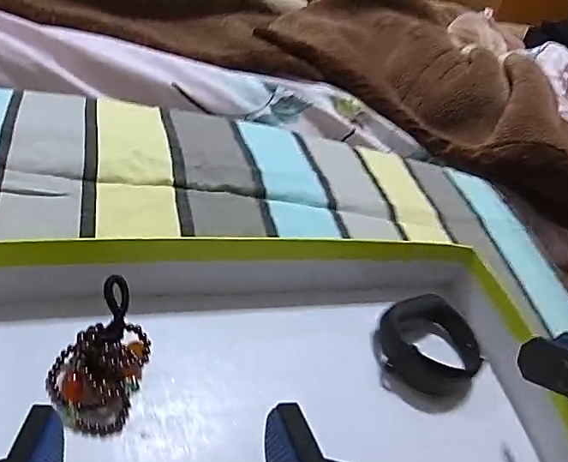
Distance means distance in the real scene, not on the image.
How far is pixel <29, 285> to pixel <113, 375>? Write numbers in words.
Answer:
Five centimetres
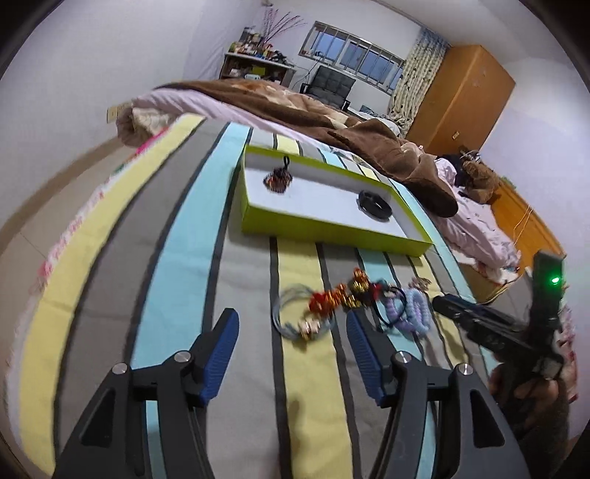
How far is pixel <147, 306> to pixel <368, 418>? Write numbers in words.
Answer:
Eighteen centimetres
